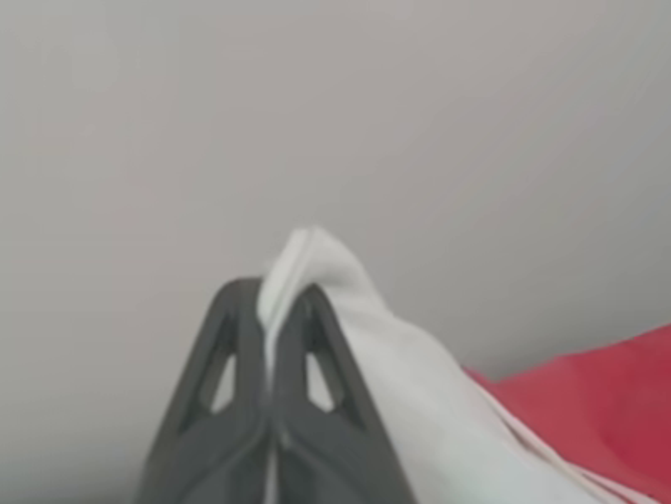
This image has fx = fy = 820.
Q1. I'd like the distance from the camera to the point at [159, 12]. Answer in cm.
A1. Roughly 42.5 cm from the viewpoint.

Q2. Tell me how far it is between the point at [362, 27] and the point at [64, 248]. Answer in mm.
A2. 234 mm

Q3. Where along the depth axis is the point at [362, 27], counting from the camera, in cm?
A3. Its depth is about 46.4 cm.

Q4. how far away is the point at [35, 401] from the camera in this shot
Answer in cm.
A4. The point at [35, 401] sits about 60.6 cm away.

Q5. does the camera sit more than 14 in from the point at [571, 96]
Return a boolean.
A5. True

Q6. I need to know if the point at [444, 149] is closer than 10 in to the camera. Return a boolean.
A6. False

